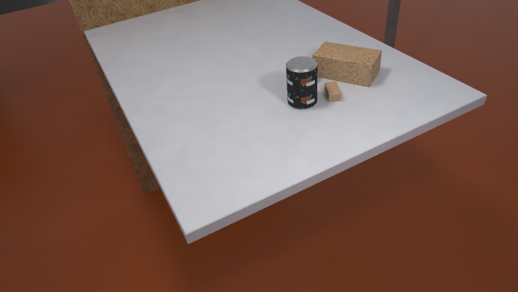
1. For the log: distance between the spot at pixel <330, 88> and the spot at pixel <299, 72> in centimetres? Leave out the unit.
13
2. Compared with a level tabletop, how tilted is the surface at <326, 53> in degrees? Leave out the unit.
1
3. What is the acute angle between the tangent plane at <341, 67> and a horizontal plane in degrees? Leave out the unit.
90
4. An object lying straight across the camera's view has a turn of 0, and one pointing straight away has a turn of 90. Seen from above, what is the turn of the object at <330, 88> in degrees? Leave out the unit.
86
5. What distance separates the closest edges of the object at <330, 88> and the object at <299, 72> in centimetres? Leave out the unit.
3
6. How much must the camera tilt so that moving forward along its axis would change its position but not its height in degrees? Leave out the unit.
39
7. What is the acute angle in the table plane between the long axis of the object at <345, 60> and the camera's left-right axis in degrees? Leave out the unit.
29
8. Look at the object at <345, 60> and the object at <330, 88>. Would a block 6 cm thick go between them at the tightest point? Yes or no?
No.
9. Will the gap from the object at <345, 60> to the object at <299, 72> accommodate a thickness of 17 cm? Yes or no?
No.
